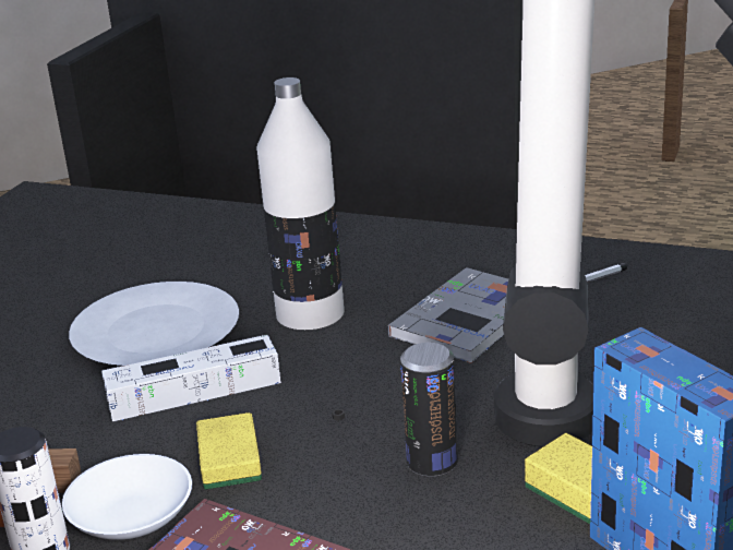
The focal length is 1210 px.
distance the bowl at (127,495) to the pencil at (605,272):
0.70 m
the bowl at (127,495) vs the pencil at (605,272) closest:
The bowl
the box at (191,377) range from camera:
1.37 m
